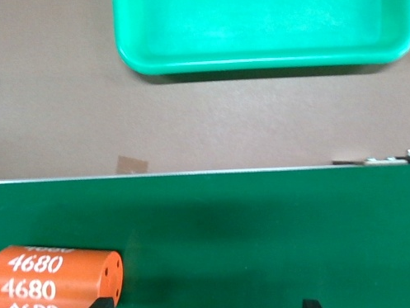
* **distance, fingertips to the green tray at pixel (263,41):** 23.3 cm
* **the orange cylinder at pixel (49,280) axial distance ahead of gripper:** 3.8 cm
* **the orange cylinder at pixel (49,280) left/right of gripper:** left
